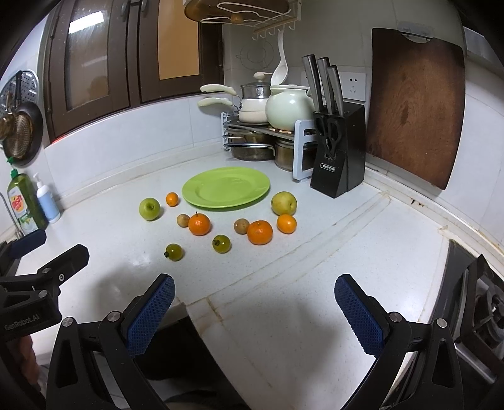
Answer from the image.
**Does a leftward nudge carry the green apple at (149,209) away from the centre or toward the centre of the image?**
away from the centre

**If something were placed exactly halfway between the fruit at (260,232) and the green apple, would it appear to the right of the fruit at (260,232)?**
no

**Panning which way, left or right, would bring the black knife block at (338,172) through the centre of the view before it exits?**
right

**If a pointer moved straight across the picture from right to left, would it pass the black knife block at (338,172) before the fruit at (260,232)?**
yes

